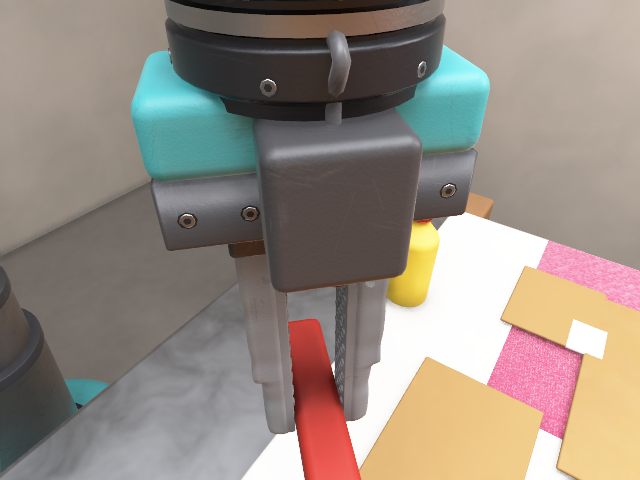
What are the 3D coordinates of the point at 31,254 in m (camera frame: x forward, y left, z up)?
(1.782, 1.101, -0.055)

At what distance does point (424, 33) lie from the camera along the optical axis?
0.092 m

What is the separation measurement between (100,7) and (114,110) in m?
0.389

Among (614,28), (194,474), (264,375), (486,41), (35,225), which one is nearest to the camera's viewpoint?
(264,375)

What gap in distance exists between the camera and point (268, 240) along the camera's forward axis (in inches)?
3.79

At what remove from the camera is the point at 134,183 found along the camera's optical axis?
2179 millimetres

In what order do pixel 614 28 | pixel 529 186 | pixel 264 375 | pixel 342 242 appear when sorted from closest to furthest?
pixel 342 242
pixel 264 375
pixel 614 28
pixel 529 186

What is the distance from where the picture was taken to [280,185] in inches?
3.44

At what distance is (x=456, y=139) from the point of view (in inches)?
4.47

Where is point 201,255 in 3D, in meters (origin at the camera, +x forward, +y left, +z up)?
(1.815, 0.461, -0.060)

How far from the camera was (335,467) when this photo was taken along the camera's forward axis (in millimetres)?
170

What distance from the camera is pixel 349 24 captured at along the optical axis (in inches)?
3.24

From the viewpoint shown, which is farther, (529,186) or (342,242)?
(529,186)

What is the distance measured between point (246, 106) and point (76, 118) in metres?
2.020

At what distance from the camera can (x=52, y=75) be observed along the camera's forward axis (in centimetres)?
169.3

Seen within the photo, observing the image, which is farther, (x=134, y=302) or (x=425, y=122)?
(x=134, y=302)

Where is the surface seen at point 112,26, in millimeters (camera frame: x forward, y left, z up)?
(1820, 809, 832)

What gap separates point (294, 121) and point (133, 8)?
2123 mm

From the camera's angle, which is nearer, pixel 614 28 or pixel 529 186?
pixel 614 28

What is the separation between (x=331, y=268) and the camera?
0.335 feet

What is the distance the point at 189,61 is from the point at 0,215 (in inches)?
78.06

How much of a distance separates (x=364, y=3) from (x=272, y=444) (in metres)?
0.402
